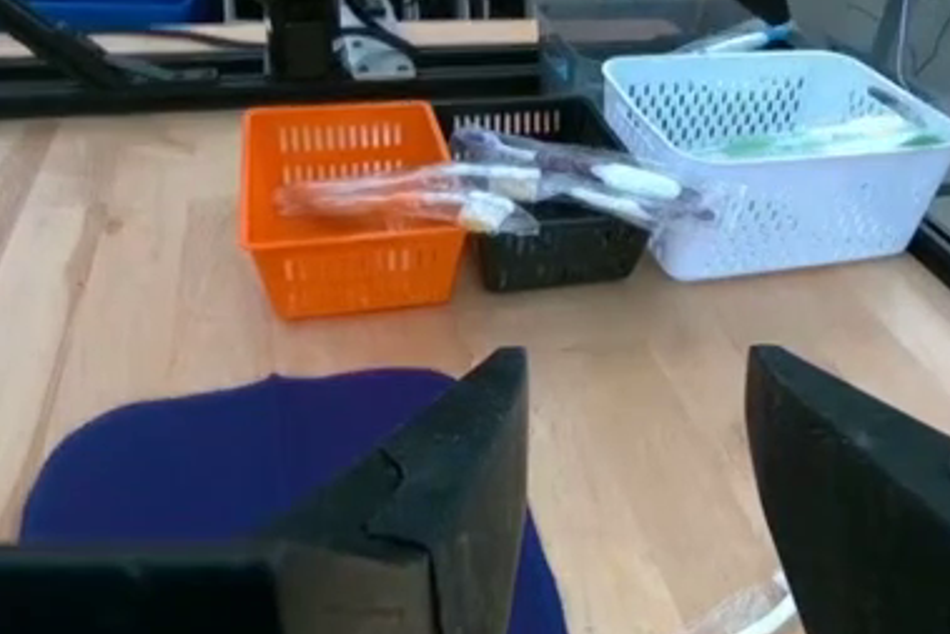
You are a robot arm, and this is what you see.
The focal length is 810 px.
Which way must the white basket at pixel x=833, y=209 move to reach the black basket at pixel x=587, y=249, left or right? Format: JSON
=> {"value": "left"}
Is the orange basket at pixel x=337, y=264 at a distance of at most 21 centimeters from the gripper's fingertips, in a straight line? Format: JSON
=> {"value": false}
Does a forward move of 20 centimeters leave the gripper's fingertips short of the black basket at pixel x=587, y=249? Format: JSON
=> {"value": true}
Does a forward translation of 20 centimeters leave the gripper's fingertips short of the point level with the white basket at pixel x=833, y=209? Format: JSON
=> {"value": true}
